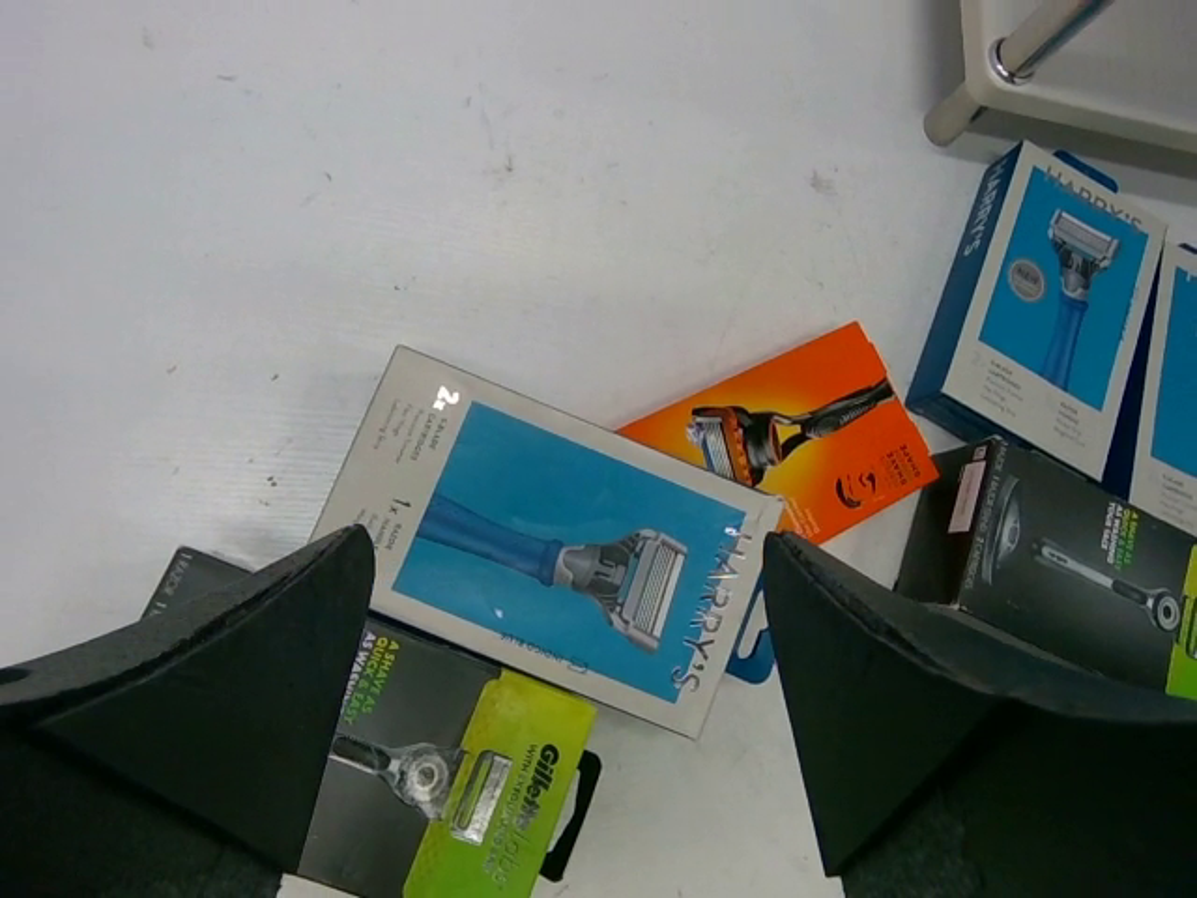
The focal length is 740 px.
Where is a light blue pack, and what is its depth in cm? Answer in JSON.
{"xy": [1029, 350], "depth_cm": 42.2}
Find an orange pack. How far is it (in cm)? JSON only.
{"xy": [812, 429], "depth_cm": 39.1}
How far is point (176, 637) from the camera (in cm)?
8.7
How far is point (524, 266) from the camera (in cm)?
39.8
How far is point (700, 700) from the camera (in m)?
0.32
